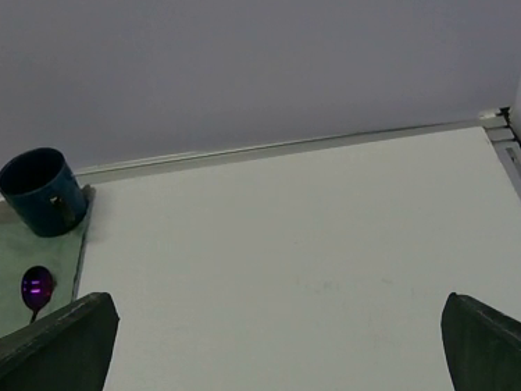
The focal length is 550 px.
Work out how far the purple spoon at (36, 285) is from the camera's viewpoint. (Unit: m)
Answer: 0.643 m.
Need depth of the dark blue mug at (36, 181) from the camera. (Unit: m)
Answer: 0.723 m.
how far away is the dark blue mug at (36, 181) from the purple spoon at (36, 285)
(Unit: m)
Answer: 0.156 m.
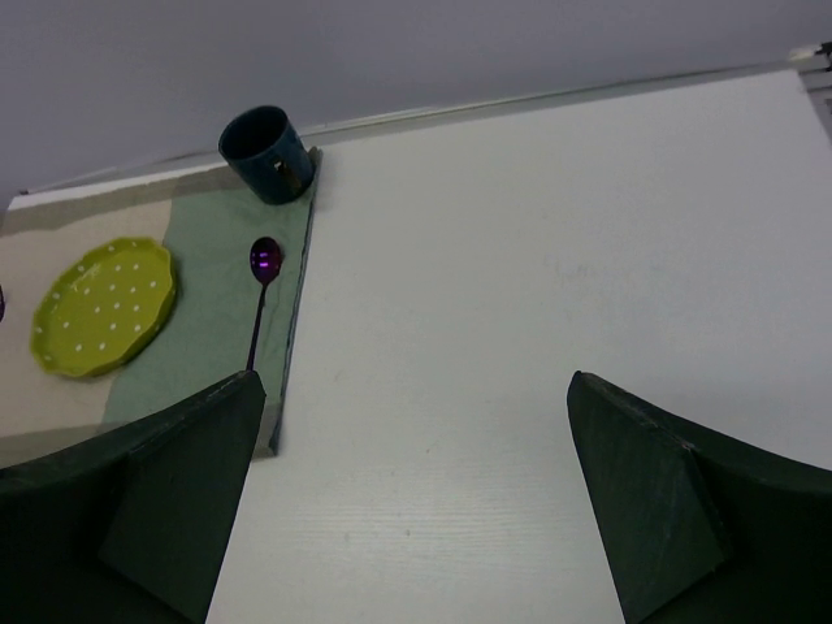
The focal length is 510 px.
Work out how far the dark blue mug at (273, 161) is from the camera's viewpoint. (Unit: m)
Answer: 0.579 m.
Need depth of the purple spoon at (267, 256) from the camera. (Unit: m)
Answer: 0.579 m.
how far away is the plate at (105, 308) from the purple spoon at (267, 256)
(Unit: m)
Answer: 0.221 m.
